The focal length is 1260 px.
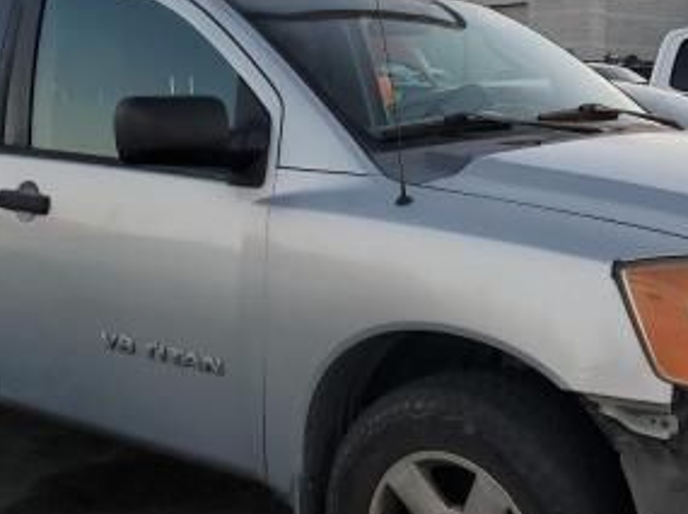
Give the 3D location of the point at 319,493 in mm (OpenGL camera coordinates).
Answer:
(-64, -626, -3323)

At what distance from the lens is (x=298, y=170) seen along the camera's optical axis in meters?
3.30

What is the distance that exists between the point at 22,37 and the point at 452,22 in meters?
1.40

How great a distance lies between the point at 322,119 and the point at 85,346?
3.46 feet

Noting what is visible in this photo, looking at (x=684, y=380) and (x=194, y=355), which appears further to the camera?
(x=194, y=355)

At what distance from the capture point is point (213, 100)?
3.27 meters

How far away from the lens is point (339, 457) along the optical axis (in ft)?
10.2

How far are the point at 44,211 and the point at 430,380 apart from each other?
145cm

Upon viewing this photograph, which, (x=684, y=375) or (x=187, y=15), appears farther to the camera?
(x=187, y=15)

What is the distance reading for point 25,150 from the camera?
3988mm

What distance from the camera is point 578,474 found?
2.72 meters

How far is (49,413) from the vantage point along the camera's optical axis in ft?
13.2

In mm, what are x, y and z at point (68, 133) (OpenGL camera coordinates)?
(-849, 379, -3899)

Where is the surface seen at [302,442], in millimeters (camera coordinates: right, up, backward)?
(-107, -484, -3277)

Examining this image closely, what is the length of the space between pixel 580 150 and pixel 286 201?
795 mm

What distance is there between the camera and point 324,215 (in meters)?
3.17

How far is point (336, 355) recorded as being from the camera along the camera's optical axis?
3143mm

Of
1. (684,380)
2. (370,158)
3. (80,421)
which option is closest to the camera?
(684,380)

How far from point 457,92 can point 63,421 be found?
5.24ft

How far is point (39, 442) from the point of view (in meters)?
5.33

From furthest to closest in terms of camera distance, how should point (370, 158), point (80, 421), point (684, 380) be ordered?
1. point (80, 421)
2. point (370, 158)
3. point (684, 380)

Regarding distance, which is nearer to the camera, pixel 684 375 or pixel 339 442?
pixel 684 375

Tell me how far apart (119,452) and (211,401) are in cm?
182
